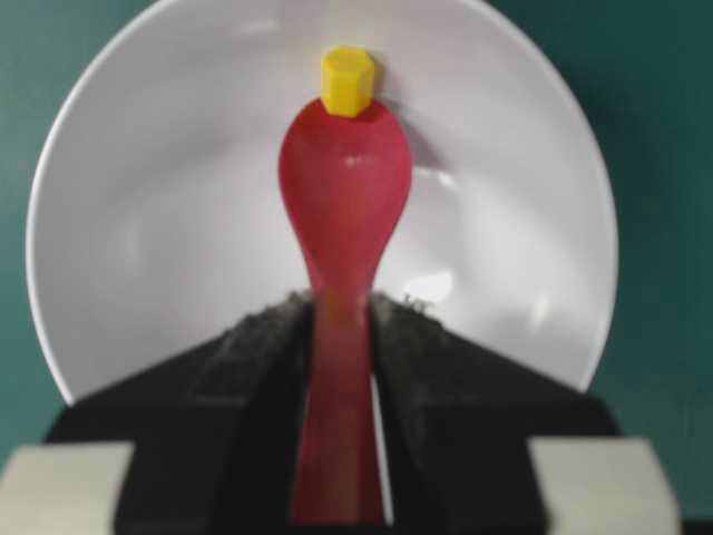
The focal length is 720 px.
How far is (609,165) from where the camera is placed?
0.800 feet

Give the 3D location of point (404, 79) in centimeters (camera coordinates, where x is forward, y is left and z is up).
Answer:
(20.8, -1.5, 5.7)

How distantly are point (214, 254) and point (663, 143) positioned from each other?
0.15 m

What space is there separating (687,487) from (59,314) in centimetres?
21.3

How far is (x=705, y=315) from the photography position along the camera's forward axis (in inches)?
9.68

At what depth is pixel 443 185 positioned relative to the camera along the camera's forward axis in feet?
0.77

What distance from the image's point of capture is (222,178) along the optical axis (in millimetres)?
230

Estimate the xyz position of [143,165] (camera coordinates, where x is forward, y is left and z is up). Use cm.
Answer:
(20.8, 6.0, 3.2)

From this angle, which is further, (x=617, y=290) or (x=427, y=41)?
(x=617, y=290)

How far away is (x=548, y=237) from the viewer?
203mm

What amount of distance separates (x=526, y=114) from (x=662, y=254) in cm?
8.8

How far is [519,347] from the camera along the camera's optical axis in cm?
21.1

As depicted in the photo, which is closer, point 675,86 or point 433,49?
point 433,49

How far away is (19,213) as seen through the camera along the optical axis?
258mm

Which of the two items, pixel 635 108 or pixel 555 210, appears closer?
pixel 555 210

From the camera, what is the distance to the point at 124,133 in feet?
0.66

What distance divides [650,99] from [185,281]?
0.17 m

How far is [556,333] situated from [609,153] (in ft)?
0.26

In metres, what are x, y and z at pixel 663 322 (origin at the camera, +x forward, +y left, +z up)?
(0.247, -0.106, -0.015)

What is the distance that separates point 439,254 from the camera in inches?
9.43

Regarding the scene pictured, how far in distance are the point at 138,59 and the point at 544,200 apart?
4.57 inches
